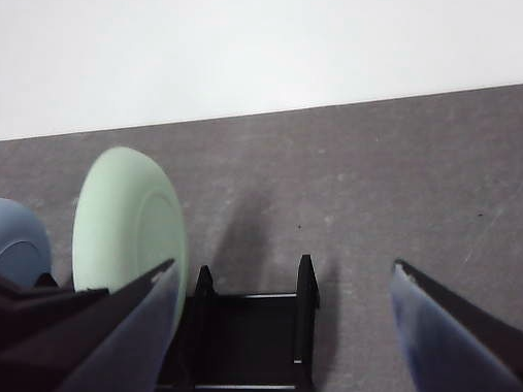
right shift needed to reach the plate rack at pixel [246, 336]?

No.

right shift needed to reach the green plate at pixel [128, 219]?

No.

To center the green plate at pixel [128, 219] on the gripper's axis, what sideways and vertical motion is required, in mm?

127 millimeters to the left, 93 millimeters down.

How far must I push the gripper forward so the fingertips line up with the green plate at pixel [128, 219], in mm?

Approximately 225 millimeters.

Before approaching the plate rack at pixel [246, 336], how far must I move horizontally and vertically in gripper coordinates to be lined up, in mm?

42 millimeters to the left, 266 millimeters down.

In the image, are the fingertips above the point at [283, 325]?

Yes.

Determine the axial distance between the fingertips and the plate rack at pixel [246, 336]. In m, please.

Approximately 0.292 meters.

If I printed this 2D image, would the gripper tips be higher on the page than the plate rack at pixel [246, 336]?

Yes.

